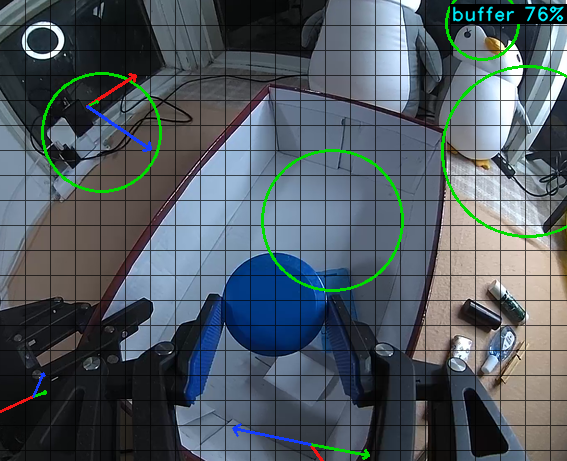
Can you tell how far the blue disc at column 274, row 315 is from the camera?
Approximately 0.109m.

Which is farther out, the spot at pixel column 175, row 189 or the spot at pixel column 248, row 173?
The spot at pixel column 248, row 173.

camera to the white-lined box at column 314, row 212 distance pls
Approximately 0.278m.

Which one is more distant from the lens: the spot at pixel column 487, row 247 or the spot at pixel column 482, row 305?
The spot at pixel column 487, row 247.

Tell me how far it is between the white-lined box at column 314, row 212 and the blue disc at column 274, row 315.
Approximately 0.182m.

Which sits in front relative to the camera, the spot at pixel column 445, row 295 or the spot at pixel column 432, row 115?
The spot at pixel column 445, row 295.

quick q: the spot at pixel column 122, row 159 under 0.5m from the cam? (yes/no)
Yes.

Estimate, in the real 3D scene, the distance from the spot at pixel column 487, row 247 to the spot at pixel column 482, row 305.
Approximately 0.084m.

